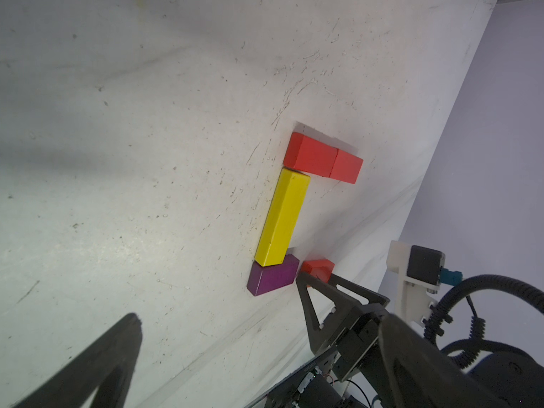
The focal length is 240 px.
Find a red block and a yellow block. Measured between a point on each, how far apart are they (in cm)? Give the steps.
Red block: at (310, 156), depth ≈ 22.0 cm
Yellow block: at (293, 181), depth ≈ 21.8 cm
Difference in the image plane ≈ 2.6 cm
Depth difference = 22.0 - 21.8 = 0.2 cm
Distance = √(difference in the image plane² + depth difference²) = √(2.6² + 0.2²) = 2.6 cm
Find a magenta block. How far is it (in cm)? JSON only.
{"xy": [269, 278], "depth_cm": 24.3}
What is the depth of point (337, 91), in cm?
23.6
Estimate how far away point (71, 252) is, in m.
0.134
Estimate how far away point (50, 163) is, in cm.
11.6
